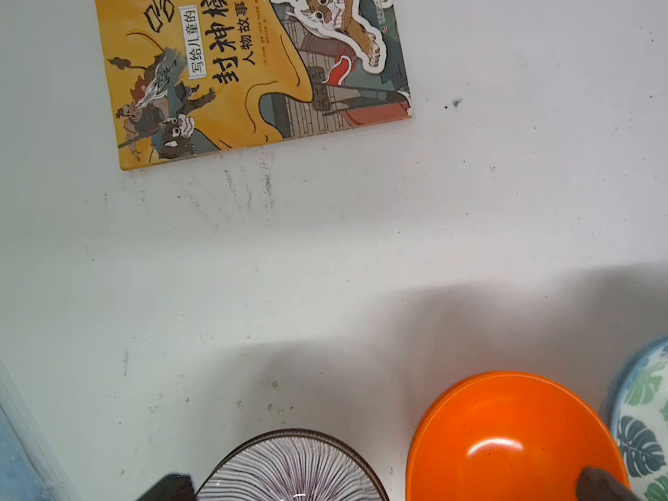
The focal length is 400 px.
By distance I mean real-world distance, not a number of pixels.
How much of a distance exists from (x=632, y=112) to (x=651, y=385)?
0.198 m

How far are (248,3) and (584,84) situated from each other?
27.7cm

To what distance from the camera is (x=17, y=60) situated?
36.8 cm

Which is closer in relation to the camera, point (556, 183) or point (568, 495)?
point (568, 495)

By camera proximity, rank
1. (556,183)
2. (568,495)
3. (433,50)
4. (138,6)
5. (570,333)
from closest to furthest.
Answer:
1. (568,495)
2. (570,333)
3. (556,183)
4. (433,50)
5. (138,6)

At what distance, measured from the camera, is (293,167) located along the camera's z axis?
32.0cm

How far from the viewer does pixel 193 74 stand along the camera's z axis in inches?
13.24

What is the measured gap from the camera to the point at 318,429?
27.8cm

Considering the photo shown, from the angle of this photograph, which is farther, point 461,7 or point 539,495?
point 461,7

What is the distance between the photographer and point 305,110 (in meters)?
0.322

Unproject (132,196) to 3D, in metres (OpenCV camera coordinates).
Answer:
(-0.151, -0.038, 0.331)

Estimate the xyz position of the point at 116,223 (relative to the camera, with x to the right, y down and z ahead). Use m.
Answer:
(-0.161, -0.018, 0.328)

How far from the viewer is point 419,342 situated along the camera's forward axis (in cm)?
27.9

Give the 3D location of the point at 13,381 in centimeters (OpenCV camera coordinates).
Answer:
(-22.4, 8.8, 31.3)

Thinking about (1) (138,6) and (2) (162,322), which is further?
(1) (138,6)

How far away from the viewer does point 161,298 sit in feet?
1.022

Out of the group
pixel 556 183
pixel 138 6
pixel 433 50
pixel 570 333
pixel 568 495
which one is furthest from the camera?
pixel 138 6

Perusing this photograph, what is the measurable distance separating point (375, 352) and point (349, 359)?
0.061 ft

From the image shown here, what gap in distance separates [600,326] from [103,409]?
1.175 feet

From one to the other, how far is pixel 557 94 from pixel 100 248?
0.370 metres

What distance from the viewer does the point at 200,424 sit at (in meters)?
0.290

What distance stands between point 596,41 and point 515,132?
0.105 m

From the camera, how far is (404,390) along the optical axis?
274 mm
